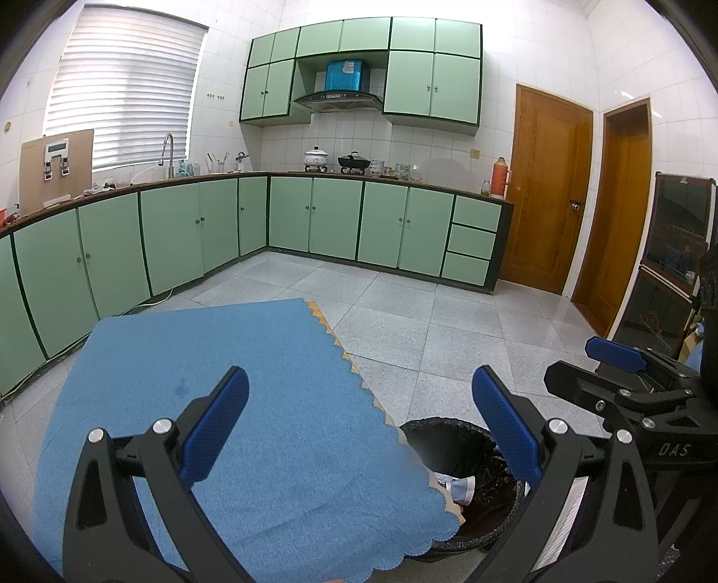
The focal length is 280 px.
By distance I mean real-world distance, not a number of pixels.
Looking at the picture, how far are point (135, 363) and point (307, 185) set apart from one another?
2.201 m

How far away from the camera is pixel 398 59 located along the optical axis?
1681 mm

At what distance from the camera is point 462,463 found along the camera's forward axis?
57.4 centimetres

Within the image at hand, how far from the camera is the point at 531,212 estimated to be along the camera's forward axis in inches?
88.13

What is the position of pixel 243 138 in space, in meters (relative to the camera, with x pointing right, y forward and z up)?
(-1.293, 2.471, 1.701)

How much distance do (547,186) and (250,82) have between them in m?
3.209

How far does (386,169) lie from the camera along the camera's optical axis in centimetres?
218.3

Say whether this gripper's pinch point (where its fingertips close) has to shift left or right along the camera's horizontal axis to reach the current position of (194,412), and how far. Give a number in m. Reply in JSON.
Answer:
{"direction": "left", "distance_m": 0.055}

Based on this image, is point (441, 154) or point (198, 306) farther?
point (441, 154)

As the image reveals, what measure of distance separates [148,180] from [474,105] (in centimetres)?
257.3

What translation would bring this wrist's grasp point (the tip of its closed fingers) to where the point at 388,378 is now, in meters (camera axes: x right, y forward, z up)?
(0.119, 1.035, -0.333)

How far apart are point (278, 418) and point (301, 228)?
229.7 cm

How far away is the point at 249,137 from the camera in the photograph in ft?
8.331

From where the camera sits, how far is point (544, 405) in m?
1.011

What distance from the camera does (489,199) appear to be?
1856mm

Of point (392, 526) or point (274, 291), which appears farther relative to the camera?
point (274, 291)

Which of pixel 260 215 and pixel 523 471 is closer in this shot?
pixel 523 471

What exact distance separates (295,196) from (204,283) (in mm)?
1114

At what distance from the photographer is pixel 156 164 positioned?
5.096 feet

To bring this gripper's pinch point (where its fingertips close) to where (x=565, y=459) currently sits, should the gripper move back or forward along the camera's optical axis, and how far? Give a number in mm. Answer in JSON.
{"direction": "back", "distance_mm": 80}

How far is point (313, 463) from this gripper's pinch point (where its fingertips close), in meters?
0.220

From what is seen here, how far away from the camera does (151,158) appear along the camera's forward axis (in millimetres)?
1513

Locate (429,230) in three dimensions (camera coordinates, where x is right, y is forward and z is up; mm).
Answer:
(537, 2099, 506)

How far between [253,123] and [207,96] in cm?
71.7

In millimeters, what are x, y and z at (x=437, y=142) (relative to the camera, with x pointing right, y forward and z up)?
(725, 2277, 1443)

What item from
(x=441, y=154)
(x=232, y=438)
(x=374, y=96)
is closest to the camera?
(x=232, y=438)

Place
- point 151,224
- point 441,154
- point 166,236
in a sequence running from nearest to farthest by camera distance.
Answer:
point 151,224 < point 166,236 < point 441,154
